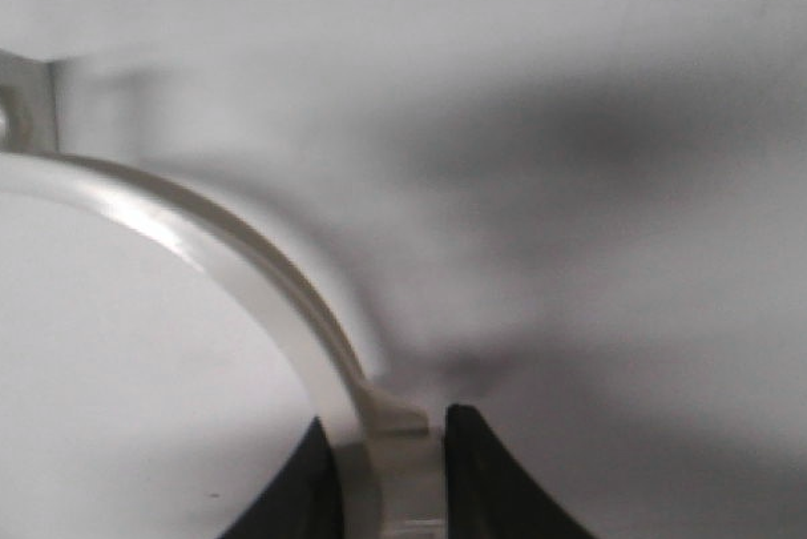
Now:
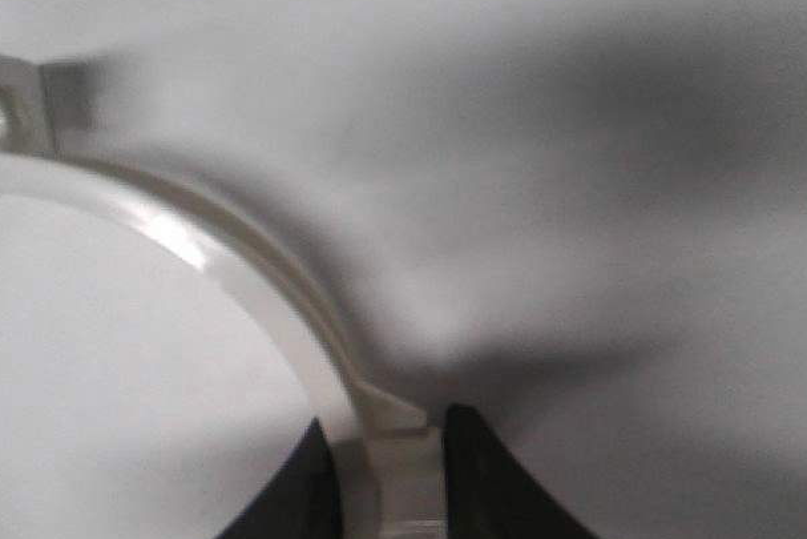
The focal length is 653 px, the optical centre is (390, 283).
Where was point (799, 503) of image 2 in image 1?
[664, 486]
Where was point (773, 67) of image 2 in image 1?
[651, 125]
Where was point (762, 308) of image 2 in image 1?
[637, 320]
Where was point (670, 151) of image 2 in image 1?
[569, 187]
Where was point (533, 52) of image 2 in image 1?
[462, 98]
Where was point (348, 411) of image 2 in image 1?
moved
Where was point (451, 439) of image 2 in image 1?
on the gripper
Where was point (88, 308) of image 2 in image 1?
[62, 290]
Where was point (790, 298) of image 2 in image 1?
[660, 313]
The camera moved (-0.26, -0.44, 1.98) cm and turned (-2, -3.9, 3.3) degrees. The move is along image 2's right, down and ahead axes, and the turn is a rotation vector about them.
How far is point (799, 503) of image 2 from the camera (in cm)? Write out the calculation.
Match in image 1: (664, 486)
Lens distortion: small
With the camera's turn undone = (664, 486) rotated by (2, 3.9, -3.3) degrees = (726, 450)
Parallax in x = 726 - 799 = -73 px
Pixels from centre = 726 - 390 = 336 px
Depth = (focal length * move right - pixels from centre * move ahead) / parallax = (653 * (-0.26) - 336 * 1.98) / (-73) = (-169.78 - 665.28) / (-73) = -835.06 / (-73) = 11.4 cm
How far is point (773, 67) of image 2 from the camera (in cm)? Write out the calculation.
Match in image 1: (651, 125)
Lens distortion: small
With the camera's turn undone = (651, 125) rotated by (2, 3.9, -3.3) degrees = (696, 79)
Parallax in x = 696 - 773 = -77 px
Pixels from centre = 696 - 390 = 306 px
Depth = (focal length * move right - pixels from centre * move ahead) / parallax = (653 * (-0.26) - 306 * 1.98) / (-77) = (-169.78 - 605.88) / (-77) = -775.66 / (-77) = 10.1 cm
